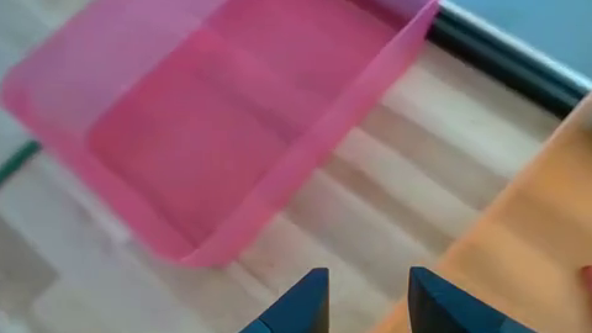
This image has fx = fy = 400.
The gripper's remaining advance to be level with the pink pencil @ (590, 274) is 13.6 cm.
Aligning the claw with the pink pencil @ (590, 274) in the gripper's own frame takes 15.6 cm to the right and 7.2 cm down.
